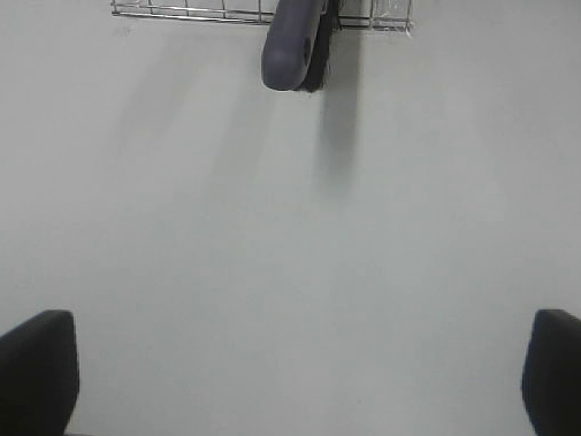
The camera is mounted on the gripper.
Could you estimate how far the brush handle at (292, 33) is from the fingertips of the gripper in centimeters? 25.9
